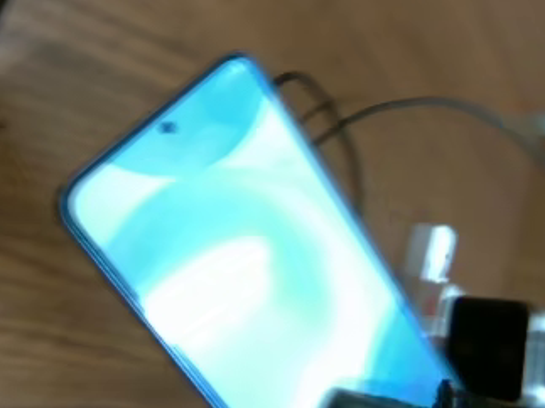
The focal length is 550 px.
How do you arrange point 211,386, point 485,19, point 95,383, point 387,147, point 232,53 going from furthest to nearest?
point 485,19 → point 387,147 → point 232,53 → point 95,383 → point 211,386

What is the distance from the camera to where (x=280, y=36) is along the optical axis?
35.3 centimetres

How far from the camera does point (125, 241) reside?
0.133m

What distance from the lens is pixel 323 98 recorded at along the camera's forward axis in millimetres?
402

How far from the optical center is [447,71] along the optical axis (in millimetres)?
592

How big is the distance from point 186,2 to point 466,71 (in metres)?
0.436

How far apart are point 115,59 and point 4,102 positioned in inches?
2.39

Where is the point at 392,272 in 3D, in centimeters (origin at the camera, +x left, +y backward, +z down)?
(-11.1, -55.1, 6.6)

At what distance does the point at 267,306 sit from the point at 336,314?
0.026 meters

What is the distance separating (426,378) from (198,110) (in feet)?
0.396

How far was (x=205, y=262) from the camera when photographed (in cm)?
14.6

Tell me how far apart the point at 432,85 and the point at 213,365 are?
1.560 ft

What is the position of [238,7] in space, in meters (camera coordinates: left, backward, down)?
(0.020, -0.315, -0.112)

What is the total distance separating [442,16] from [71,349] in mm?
470

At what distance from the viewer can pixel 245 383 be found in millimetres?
155

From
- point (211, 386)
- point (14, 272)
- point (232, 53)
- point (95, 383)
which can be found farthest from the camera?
point (232, 53)

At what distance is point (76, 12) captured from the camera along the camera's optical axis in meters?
0.228

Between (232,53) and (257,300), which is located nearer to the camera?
(257,300)

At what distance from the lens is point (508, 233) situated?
34.70 inches

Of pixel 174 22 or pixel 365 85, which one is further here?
pixel 365 85

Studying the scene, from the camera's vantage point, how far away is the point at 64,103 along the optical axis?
0.751 ft

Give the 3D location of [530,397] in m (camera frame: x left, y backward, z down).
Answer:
(-0.096, -0.224, 0.073)
